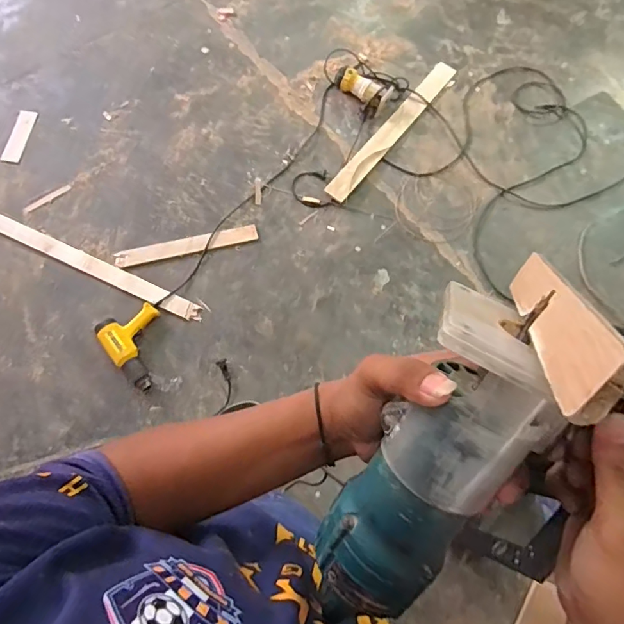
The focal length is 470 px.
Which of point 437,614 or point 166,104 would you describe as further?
point 166,104

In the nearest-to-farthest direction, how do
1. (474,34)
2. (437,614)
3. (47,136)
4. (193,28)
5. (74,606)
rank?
(74,606)
(437,614)
(47,136)
(193,28)
(474,34)

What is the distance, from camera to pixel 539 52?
2116mm

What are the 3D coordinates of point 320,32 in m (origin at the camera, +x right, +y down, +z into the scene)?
(0.022, -1.195, 1.974)

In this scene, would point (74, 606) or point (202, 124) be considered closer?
point (74, 606)

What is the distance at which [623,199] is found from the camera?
1.859 meters

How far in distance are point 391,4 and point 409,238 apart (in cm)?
121.5

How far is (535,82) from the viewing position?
6.491ft

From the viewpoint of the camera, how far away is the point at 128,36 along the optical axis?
1877mm

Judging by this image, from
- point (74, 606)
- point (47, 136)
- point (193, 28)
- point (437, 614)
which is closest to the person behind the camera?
point (74, 606)

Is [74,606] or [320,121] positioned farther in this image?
[320,121]

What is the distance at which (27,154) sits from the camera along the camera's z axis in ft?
5.225

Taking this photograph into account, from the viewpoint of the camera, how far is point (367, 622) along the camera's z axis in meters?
0.374

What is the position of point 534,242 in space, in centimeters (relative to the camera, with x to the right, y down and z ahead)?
(76.2, -25.0, 172.6)

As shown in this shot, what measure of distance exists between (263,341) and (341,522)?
3.908ft

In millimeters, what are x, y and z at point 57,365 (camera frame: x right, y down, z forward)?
(-787, 160, 1369)

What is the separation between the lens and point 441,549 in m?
0.305

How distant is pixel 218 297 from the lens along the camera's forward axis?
59.34 inches

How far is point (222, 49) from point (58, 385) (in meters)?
1.453

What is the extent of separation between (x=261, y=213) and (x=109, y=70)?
2.941 feet

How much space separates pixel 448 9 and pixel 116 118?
155.1cm

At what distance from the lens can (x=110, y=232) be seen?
5.023 feet

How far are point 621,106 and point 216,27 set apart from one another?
5.554 feet
